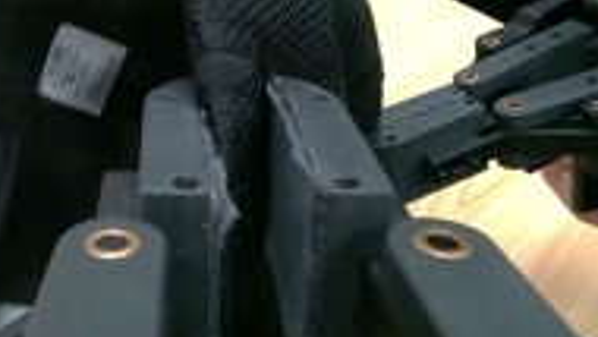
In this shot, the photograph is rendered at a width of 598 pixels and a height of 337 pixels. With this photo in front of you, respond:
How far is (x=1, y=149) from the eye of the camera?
0.587 ft

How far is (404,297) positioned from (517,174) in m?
0.40

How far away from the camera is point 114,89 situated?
7.09 inches

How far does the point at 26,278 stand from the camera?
18.8 centimetres

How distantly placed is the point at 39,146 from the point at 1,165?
0.039 ft

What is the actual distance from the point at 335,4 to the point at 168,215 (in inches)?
2.44

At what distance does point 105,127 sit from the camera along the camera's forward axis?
0.18 meters

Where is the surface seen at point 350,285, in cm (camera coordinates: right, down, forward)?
(0.6, 1.3, 8.4)

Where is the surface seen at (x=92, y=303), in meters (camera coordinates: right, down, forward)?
(-0.019, 0.012, 0.061)

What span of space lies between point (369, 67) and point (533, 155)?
0.308 ft

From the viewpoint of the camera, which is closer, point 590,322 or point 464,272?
point 464,272

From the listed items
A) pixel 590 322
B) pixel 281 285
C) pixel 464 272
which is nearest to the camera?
pixel 464 272

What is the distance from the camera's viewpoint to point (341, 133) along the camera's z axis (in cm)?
9.3

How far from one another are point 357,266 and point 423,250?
0.47 inches

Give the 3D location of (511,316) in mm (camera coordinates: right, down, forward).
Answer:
(18, 12, 65)

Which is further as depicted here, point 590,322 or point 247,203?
point 590,322

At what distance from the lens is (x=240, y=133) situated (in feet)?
0.33

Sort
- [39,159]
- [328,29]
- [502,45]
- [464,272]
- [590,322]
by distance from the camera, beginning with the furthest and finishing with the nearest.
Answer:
[590,322]
[502,45]
[39,159]
[328,29]
[464,272]

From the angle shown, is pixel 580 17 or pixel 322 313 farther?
pixel 580 17

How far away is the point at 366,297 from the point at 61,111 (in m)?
0.12

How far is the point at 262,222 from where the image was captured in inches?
4.11

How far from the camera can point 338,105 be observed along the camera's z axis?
10.0 centimetres

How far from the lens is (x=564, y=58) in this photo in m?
0.23
